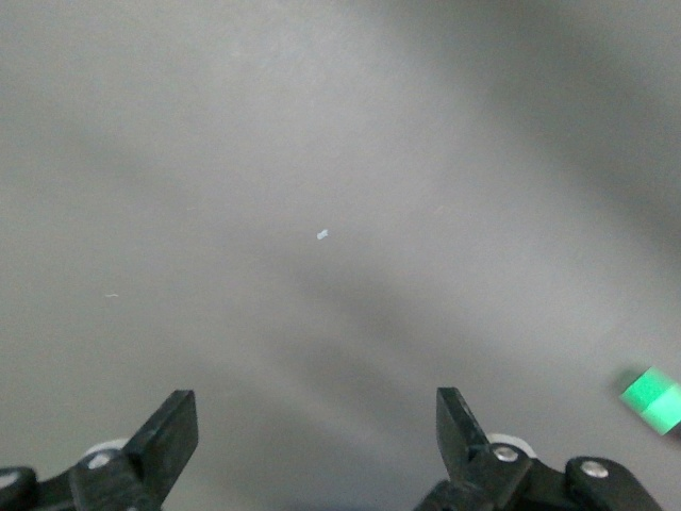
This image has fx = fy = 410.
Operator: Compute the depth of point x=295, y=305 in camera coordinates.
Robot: About 0.419 m
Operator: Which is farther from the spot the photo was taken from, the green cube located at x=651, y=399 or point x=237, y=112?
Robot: The green cube located at x=651, y=399
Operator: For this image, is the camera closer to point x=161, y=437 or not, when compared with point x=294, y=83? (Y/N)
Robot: Y
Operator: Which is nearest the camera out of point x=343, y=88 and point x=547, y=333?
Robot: Point x=343, y=88
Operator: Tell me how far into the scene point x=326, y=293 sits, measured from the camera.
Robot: About 0.416 m
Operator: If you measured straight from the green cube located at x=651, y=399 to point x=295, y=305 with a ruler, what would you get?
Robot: About 0.390 m
